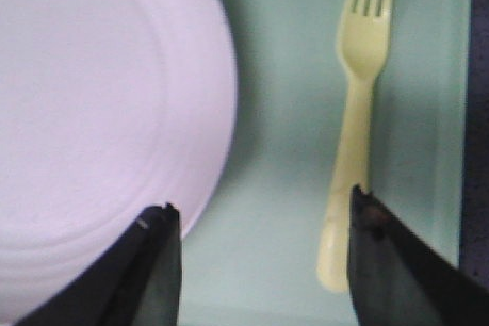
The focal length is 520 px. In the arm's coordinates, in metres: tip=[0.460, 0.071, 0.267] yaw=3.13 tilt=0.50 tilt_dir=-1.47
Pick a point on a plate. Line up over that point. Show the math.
Plate: at (76, 80)
Where the gripper would land: (281, 202)
Offset right in the picture ≈ -0.100 m
Offset up in the picture ≈ 0.063 m
Picture right, in the arm's axes = (cos(yaw), sin(yaw)) = (cos(3.13), sin(3.13)) = (-1.000, 0.012)
Picture up, in the arm's axes = (-sin(yaw), cos(yaw)) = (-0.012, -1.000)
Move = offset right × picture right + offset up × picture up = -0.100 × (-1.000, 0.012) + 0.063 × (-0.012, -1.000) = (0.099, -0.064) m
Goal = tip + move = (0.460, 0.071) + (0.099, -0.064) = (0.559, 0.007) m
Length of the move = √(0.099² + (-0.064)²) = 0.118 m
Lined up already (within 0.02 m)? 0.118 ≥ 0.02, so no
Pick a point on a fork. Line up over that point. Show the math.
Fork: at (367, 11)
Where the gripper would land: (281, 202)
Offset right in the picture ≈ 0.046 m
Offset up in the picture ≈ 0.093 m
Picture right, in the arm's axes = (cos(yaw), sin(yaw)) = (cos(3.13), sin(3.13)) = (-1.000, 0.012)
Picture up, in the arm's axes = (-sin(yaw), cos(yaw)) = (-0.012, -1.000)
Move = offset right × picture right + offset up × picture up = 0.046 × (-1.000, 0.012) + 0.093 × (-0.012, -1.000) = (-0.047, -0.092) m
Goal = tip + move = (0.460, 0.071) + (-0.047, -0.092) = (0.413, -0.021) m
Length of the move = √((-0.047)² + (-0.092)²) = 0.103 m
Lined up already (within 0.02 m)? 0.103 ≥ 0.02, so no
